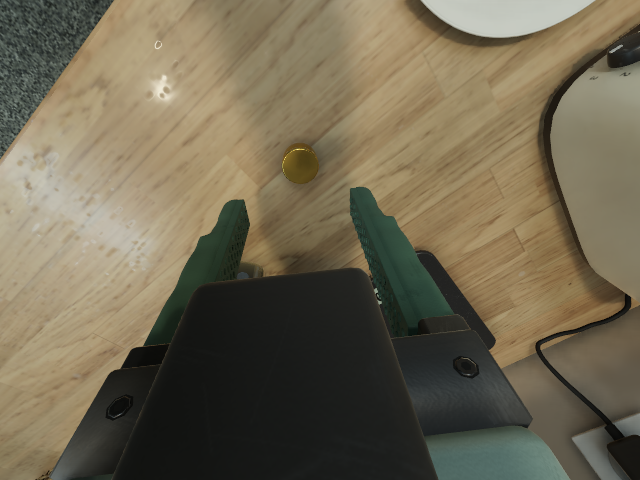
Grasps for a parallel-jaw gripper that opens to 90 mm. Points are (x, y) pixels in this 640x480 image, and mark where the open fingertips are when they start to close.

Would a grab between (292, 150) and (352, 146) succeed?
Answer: No

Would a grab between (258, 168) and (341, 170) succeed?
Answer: Yes

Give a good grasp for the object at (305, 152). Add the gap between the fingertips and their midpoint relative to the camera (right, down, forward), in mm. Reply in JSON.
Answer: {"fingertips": [[270, 162], [330, 159]], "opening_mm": 53, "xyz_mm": [-17, -70, 256]}

